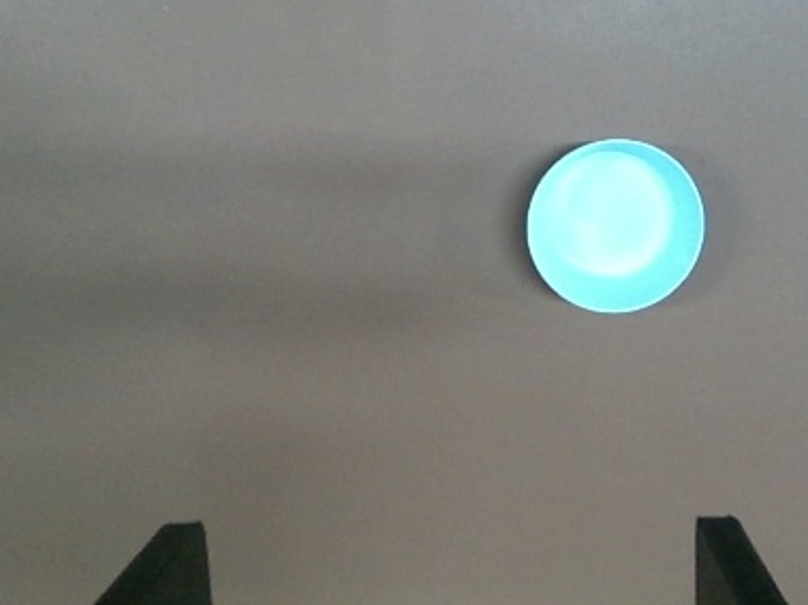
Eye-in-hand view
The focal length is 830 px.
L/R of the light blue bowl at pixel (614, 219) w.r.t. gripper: Right
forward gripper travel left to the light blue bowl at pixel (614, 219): 42.8cm
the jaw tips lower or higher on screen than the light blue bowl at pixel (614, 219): Lower
